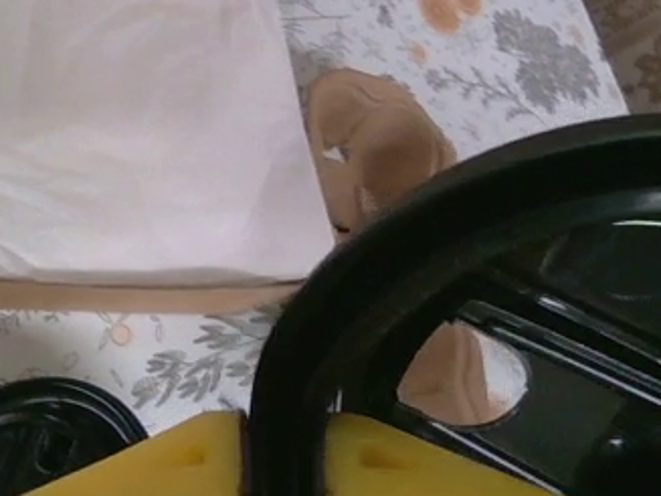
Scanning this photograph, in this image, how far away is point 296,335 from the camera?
0.083 meters

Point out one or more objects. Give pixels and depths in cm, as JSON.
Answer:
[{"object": "black plastic lid", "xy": [625, 286], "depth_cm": 10.3}]

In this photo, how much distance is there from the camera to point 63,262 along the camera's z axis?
283 millimetres

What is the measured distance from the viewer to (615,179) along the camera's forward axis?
74 millimetres

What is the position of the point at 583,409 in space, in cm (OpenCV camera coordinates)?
(3.5, 2.2, 11.5)

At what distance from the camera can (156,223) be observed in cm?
31.6

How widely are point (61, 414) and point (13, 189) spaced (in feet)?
0.275

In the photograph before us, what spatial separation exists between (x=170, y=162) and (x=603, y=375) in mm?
248

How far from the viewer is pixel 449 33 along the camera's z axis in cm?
56.5

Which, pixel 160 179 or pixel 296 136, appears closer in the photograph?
pixel 160 179

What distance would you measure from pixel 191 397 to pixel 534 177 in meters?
0.303

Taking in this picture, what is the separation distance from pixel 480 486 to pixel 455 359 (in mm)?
339

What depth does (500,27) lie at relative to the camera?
1.999 feet

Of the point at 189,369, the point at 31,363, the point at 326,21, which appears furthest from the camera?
the point at 326,21

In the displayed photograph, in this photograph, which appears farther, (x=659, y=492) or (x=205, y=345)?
(x=205, y=345)

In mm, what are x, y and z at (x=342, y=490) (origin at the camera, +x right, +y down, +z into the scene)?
(1, 22, 75)

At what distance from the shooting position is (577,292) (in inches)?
4.09

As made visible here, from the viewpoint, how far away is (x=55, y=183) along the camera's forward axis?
29.5cm
